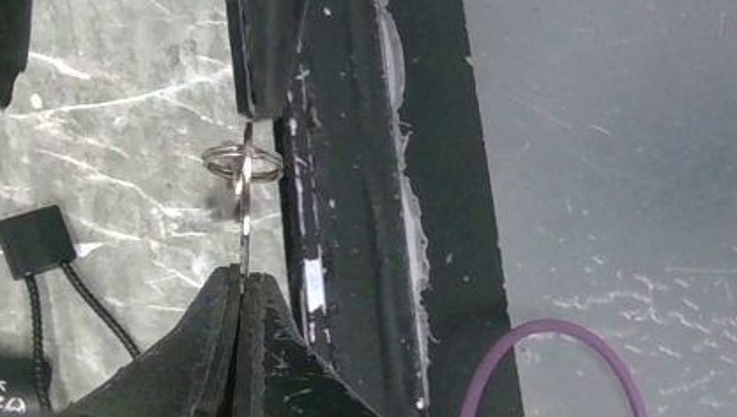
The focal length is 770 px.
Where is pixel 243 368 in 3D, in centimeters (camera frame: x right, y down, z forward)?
(-1.6, 2.0, 9.4)

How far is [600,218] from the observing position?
484 millimetres

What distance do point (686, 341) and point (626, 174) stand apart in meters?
0.11

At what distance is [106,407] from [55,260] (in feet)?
1.09

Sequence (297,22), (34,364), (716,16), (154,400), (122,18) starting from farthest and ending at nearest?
(716,16) > (122,18) > (34,364) > (297,22) > (154,400)

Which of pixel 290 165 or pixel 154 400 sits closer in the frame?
pixel 154 400

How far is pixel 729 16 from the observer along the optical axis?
53.2cm

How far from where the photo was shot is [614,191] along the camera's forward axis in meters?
0.49

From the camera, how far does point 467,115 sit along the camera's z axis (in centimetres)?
47.2

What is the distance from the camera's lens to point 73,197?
411 mm

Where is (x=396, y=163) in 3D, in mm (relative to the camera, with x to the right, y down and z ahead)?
(15, -27, 458)

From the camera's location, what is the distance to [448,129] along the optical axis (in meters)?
0.47

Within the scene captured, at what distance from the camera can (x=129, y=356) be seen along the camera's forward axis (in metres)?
0.41

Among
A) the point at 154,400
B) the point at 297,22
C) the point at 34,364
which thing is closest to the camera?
the point at 154,400

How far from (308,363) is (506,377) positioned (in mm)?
375

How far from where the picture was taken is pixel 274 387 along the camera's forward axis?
0.287 ft

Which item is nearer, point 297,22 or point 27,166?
point 297,22

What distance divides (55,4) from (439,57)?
0.758 feet

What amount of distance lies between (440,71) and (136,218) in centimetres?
20.2

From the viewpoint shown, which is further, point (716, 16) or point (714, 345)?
point (716, 16)

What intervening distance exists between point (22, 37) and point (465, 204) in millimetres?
358

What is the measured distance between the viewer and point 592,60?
0.50m

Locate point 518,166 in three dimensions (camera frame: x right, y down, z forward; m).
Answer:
(0.089, -0.025, 0.476)
